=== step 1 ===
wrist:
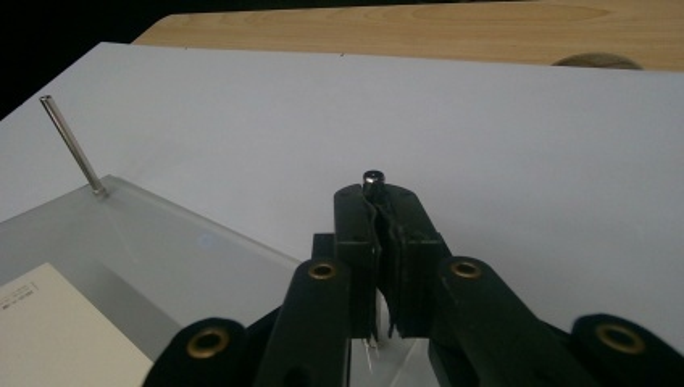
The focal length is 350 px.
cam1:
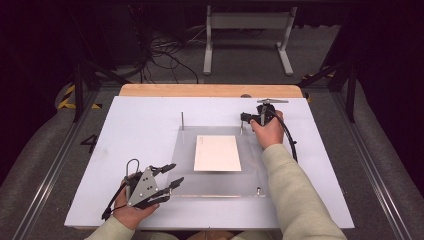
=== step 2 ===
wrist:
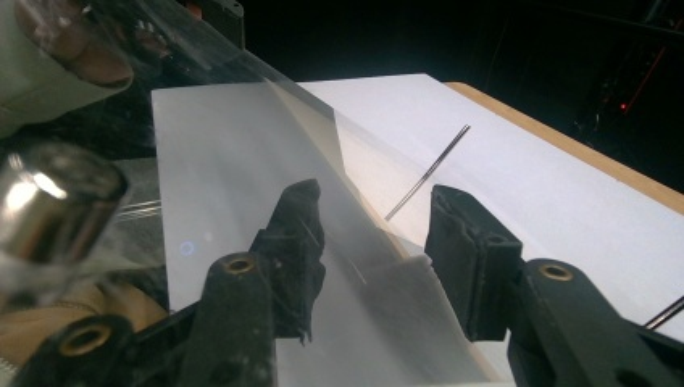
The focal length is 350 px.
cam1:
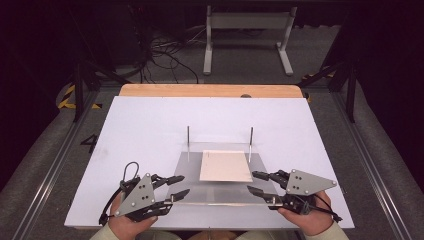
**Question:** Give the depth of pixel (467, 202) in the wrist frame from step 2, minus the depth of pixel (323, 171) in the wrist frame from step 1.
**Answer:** -0.101 meters

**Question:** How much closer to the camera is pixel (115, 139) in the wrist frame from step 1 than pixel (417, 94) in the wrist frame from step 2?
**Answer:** 0.304 meters

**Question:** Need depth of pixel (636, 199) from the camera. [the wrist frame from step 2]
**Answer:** 0.396 meters

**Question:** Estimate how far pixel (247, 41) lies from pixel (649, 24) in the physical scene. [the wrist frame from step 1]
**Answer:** 0.328 meters

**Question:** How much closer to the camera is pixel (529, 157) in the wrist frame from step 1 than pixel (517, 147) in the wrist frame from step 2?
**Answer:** 0.315 meters

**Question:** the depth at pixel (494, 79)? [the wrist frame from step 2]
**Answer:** 1.487 meters

